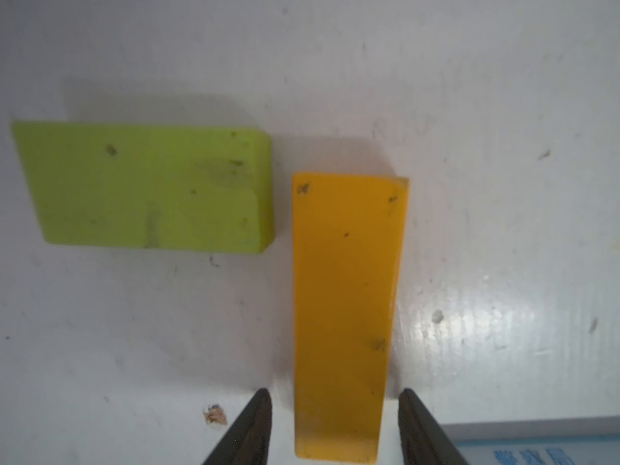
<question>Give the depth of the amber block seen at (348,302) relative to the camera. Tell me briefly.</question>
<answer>Maybe 2.7 inches.</answer>
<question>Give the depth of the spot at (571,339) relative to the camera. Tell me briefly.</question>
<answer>Maybe 3.2 inches.</answer>
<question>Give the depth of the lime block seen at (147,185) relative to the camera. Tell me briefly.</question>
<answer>Maybe 2.7 inches.</answer>
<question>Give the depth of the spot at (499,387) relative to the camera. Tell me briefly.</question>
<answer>Maybe 3.5 inches.</answer>
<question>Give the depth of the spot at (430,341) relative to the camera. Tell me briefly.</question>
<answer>Maybe 3.4 inches.</answer>
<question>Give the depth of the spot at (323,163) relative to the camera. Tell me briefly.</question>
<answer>Maybe 2.9 inches.</answer>
